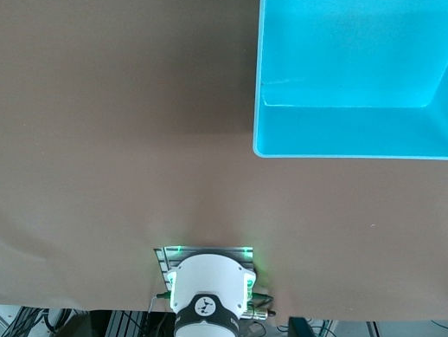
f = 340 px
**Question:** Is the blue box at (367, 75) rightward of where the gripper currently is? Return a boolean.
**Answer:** True

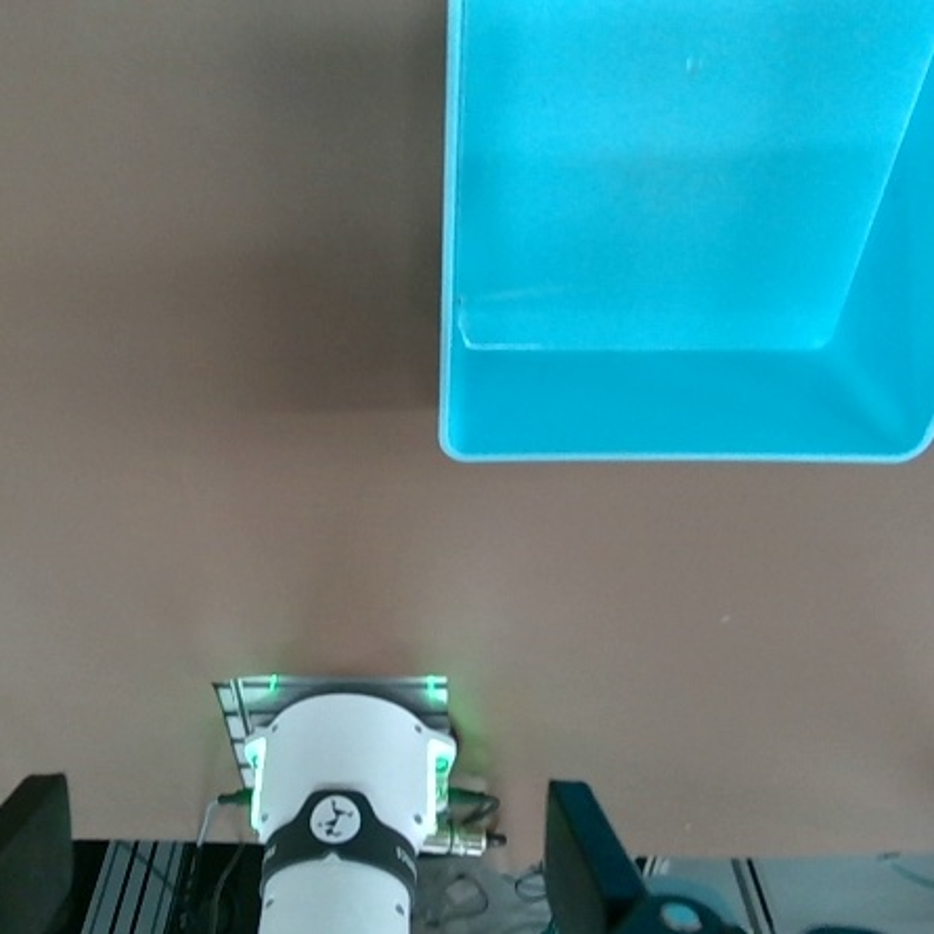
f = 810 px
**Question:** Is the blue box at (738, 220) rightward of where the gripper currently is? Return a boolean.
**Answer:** True

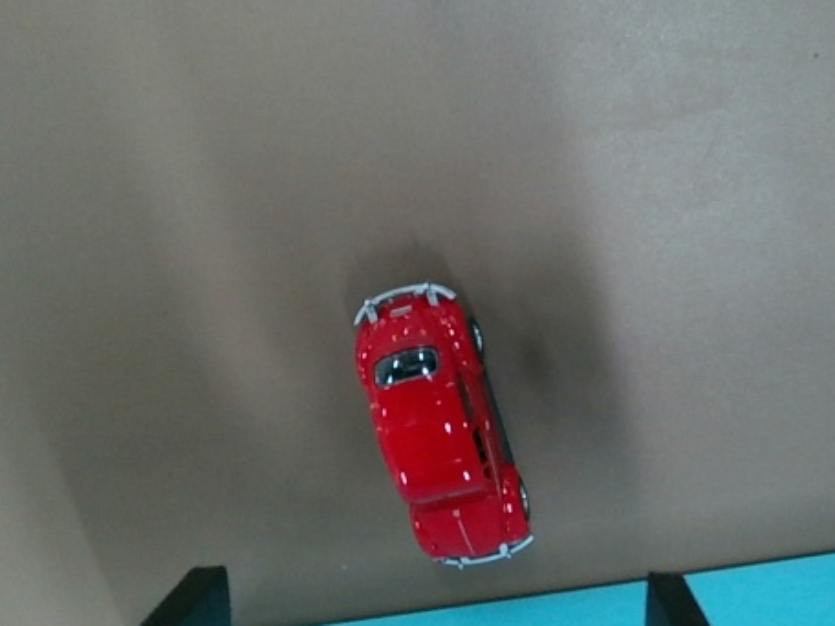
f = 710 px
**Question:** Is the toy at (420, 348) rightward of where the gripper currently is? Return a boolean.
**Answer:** False

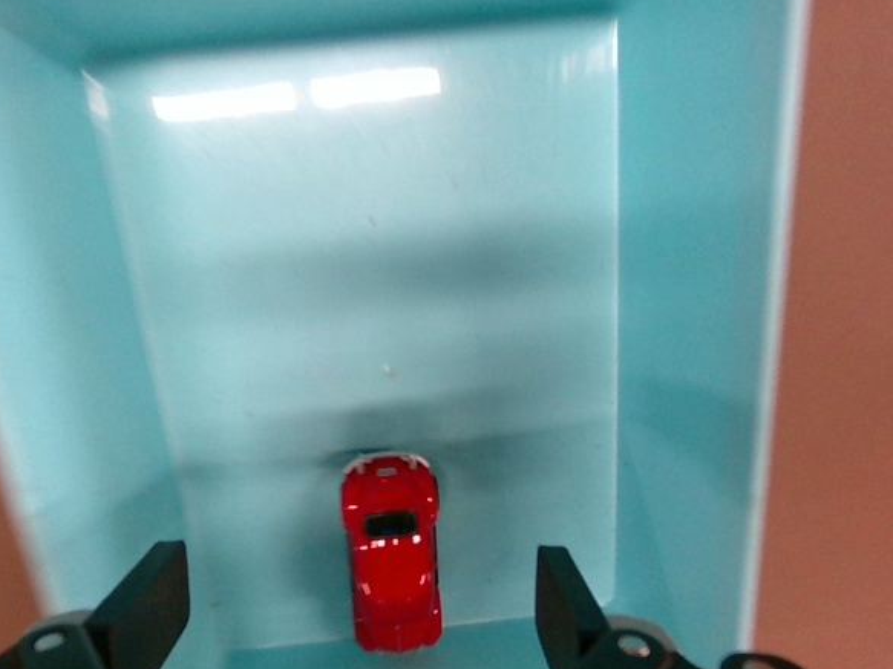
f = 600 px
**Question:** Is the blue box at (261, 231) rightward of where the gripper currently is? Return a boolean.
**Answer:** False

